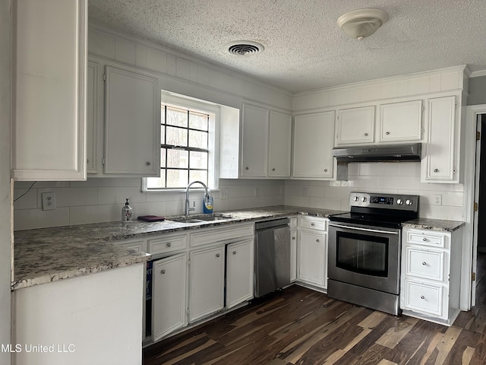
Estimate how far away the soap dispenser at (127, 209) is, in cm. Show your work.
Endpoints: (126, 198), (126, 221)
Actual size ≈ 19.6 cm
Size in pixels = 221 - 198 = 23 px
Focal length ≈ 330 px
Depth = focal length × actual size / size in pixels = 330 × 19.6 / 23 = 281.2 cm
